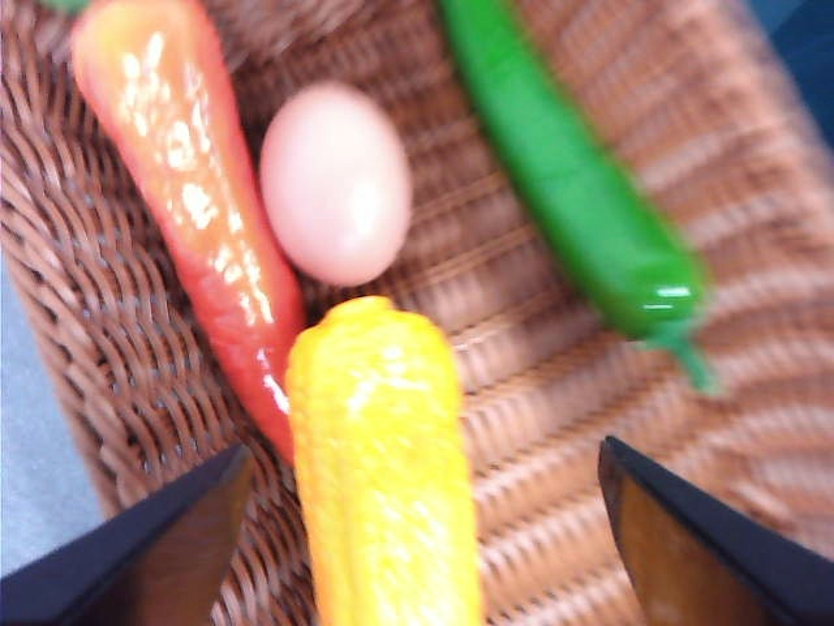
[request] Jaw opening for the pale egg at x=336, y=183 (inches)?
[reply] ~1.7 inches
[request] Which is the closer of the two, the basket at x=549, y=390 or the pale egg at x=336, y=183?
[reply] the pale egg
